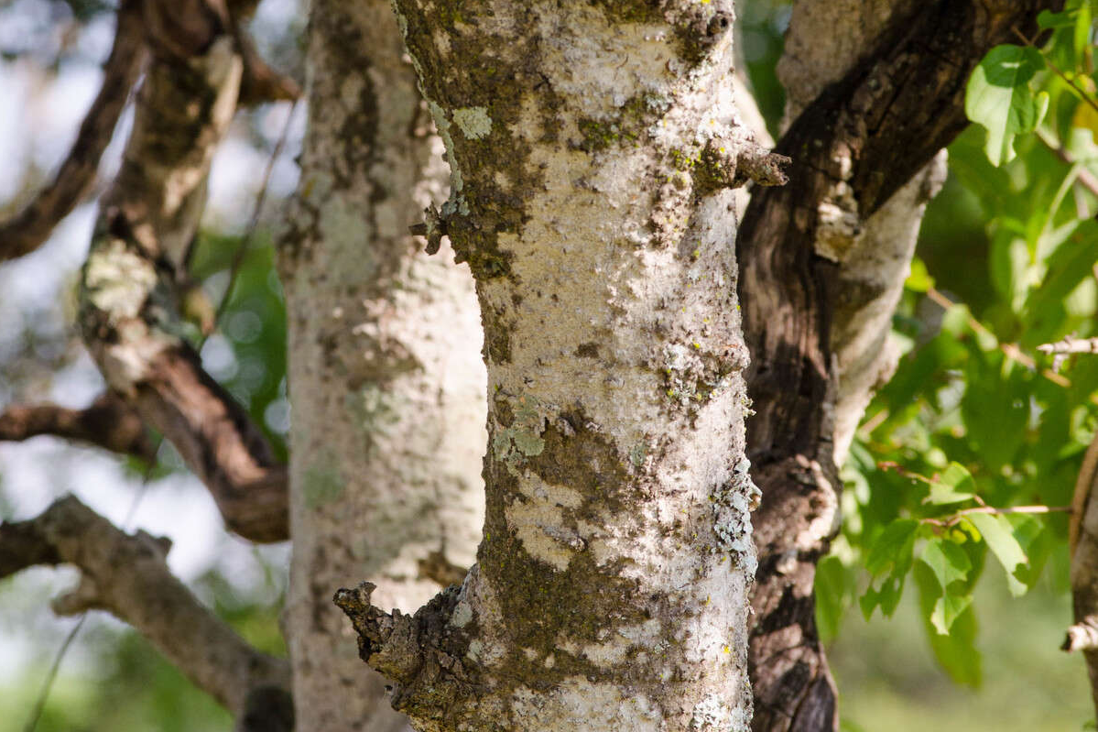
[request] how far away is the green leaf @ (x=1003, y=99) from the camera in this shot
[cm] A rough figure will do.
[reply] 95 centimetres
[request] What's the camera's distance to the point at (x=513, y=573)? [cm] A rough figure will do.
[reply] 84 centimetres
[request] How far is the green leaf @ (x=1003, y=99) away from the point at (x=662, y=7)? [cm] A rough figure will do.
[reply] 23 centimetres
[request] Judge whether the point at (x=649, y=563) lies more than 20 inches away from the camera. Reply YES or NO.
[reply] YES
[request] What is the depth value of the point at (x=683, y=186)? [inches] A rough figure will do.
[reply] 32 inches
